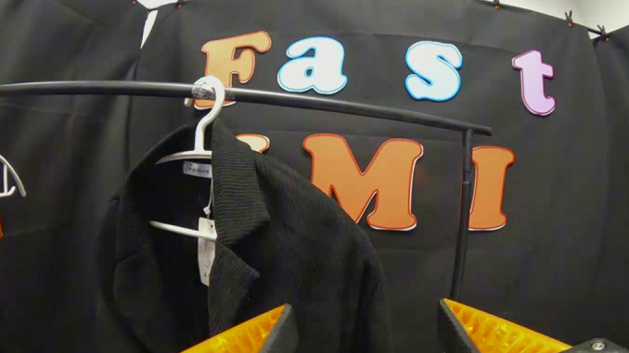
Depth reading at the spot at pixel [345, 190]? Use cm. 89.6 centimetres
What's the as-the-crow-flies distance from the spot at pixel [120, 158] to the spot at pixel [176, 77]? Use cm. 43.7 centimetres
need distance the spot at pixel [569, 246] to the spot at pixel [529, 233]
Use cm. 23.5 centimetres
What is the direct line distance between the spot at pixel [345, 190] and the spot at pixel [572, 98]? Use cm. 99.2 centimetres
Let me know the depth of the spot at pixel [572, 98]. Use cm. 78.8 centimetres
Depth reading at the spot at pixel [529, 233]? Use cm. 85.5 centimetres
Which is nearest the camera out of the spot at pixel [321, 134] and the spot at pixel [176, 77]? The spot at pixel [321, 134]
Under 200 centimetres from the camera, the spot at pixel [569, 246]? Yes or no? Yes
